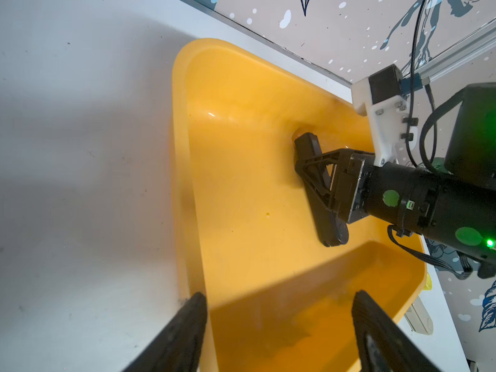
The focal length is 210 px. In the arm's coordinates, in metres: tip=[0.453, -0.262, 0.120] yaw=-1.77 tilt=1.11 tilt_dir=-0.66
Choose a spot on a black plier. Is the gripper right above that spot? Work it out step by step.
Black plier: pixel (328, 230)
Going straight down, the gripper lands at: (195, 297)
Gap right in the picture: about 0.146 m
Gap up in the picture: about 0.068 m
Picture right, in the arm's axes = (cos(yaw), sin(yaw)) = (cos(-1.77), sin(-1.77)) = (-0.198, -0.980)
Picture up, in the arm's axes = (-sin(yaw), cos(yaw)) = (0.980, -0.198)
Move = gap right * picture right + gap up * picture up = 0.146 * (-0.198, -0.980) + 0.068 * (0.980, -0.198) = (0.038, -0.157) m
New position = tip + move = (0.453, -0.262) + (0.038, -0.157) = (0.491, -0.419) m
Distance to move = sqrt(0.038^2 + (-0.157)^2) = 0.162 m
Lined up (within 0.02 m)? 0.162 >= 0.02, so no
